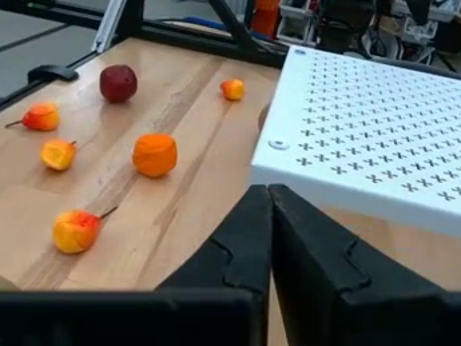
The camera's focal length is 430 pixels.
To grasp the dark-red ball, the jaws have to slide left.
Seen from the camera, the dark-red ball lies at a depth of 53 cm.
